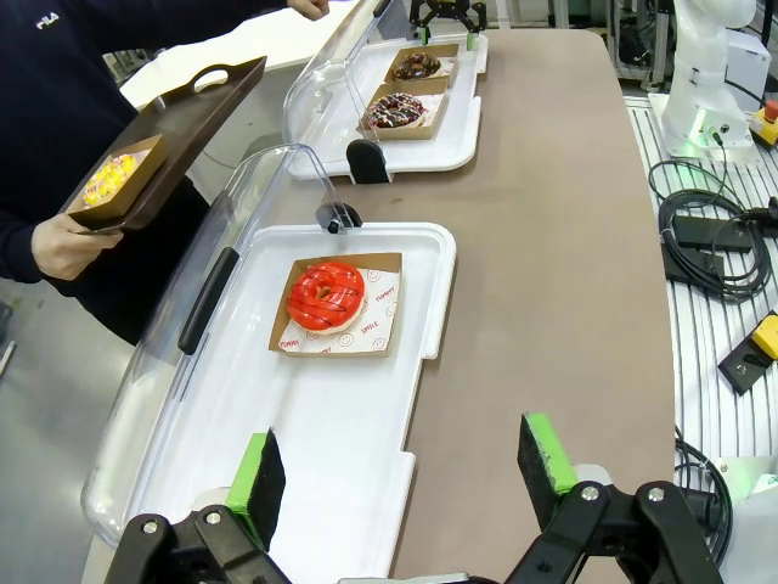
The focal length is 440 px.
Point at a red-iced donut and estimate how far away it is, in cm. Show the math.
Pixel: (325, 298)
Opposite edges: (293, 287), (360, 307)
Apparent size = √((360 − 293)² + (307 − 287)²) = 70 px
True size ≈ 8.3 cm
Distance from the camera = focal length × true size / apparent size = 440 × 8.3 / 70 = 52.2 cm
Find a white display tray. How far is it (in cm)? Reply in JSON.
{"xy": [338, 410], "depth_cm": 45.1}
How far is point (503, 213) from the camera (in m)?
0.551
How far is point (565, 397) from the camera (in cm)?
40.6
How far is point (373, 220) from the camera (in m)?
0.599
